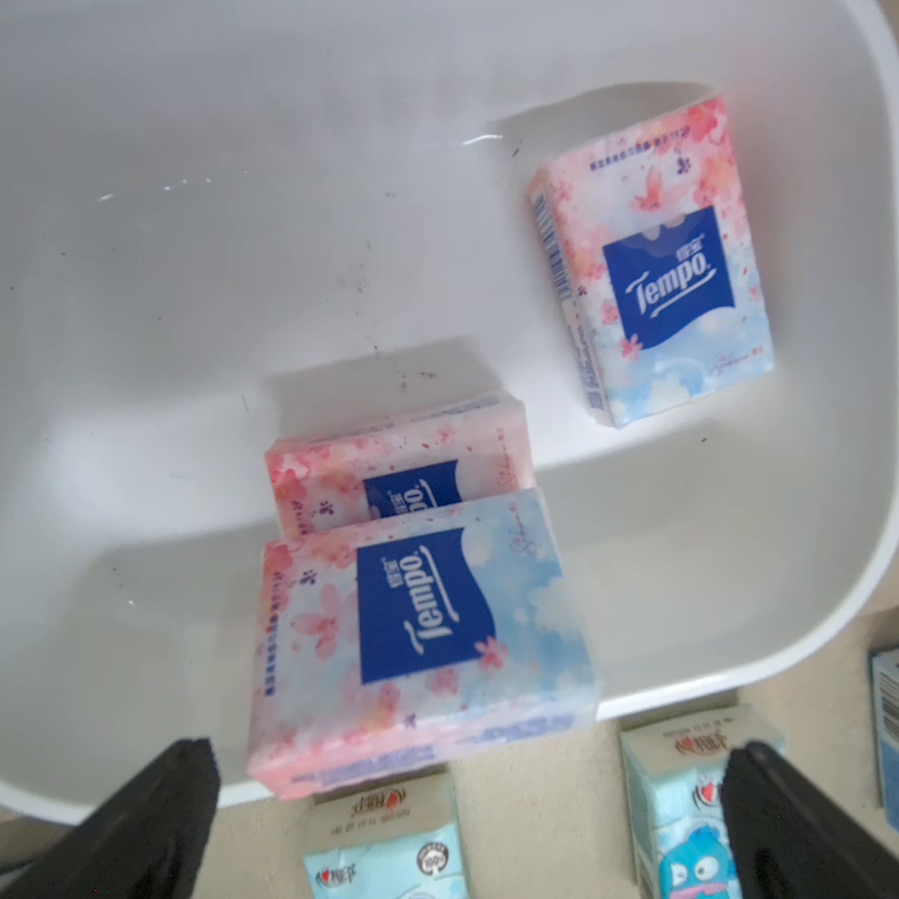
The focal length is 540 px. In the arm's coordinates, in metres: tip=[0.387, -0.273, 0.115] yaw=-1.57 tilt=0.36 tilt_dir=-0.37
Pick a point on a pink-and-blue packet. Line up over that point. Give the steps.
Pink-and-blue packet: pixel (422, 652)
Going straight down, the gripper lands at: (464, 711)
Offset right in the picture ≈ -0.009 m
Offset up in the picture ≈ 0.009 m
Picture right, in the arm's axes = (cos(yaw), sin(yaw)) = (cos(-1.57), sin(-1.57)) = (0.001, -1.000)
Picture up, in the arm's axes = (-sin(yaw), cos(yaw)) = (1.000, 0.001)
Move = offset right × picture right + offset up × picture up = -0.009 × (0.001, -1.000) + 0.009 × (1.000, 0.001) = (0.009, 0.009) m
Goal = tip + move = (0.387, -0.273) + (0.009, 0.009) = (0.396, -0.264) m
Distance to move = √(0.009² + 0.009²) = 0.013 m
Lined up already (within 0.02 m)? 0.013 < 0.02, so yes
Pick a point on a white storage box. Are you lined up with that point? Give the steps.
White storage box: pixel (119, 241)
Going straight down, the gripper lands at: (464, 711)
Offset right in the picture ≈ -0.092 m
Offset up in the picture ≈ 0.102 m
Picture right, in the arm's axes = (cos(yaw), sin(yaw)) = (cos(-1.57), sin(-1.57)) = (0.001, -1.000)
Picture up, in the arm's axes = (-sin(yaw), cos(yaw)) = (1.000, 0.001)
Move = offset right × picture right + offset up × picture up = -0.092 × (0.001, -1.000) + 0.102 × (1.000, 0.001) = (0.102, 0.092) m
Goal = tip + move = (0.387, -0.273) + (0.102, 0.092) = (0.489, -0.181) m
Distance to move = √(0.102² + 0.092²) = 0.137 m
Lined up (within 0.02 m)? 0.137 ≥ 0.02, so no
